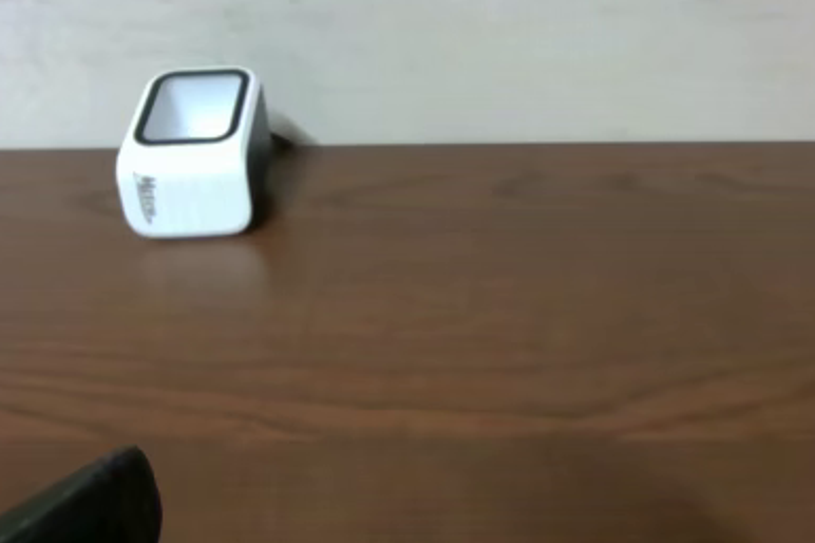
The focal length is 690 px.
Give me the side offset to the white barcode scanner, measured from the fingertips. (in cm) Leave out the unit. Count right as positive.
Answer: -20.1
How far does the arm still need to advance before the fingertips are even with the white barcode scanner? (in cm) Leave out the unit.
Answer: 38.9
